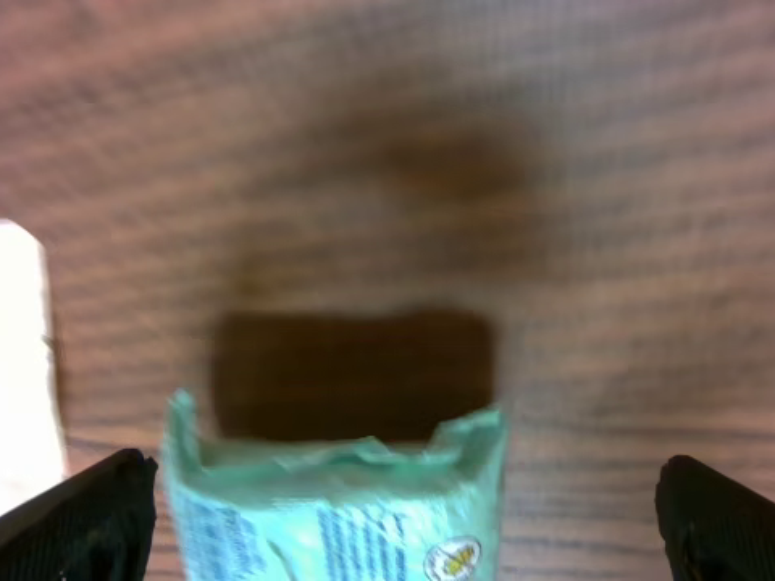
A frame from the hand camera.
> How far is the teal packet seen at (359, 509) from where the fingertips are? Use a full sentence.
The Euclidean distance from the gripper fingertips to the teal packet seen at (359, 509) is 0.011 metres.
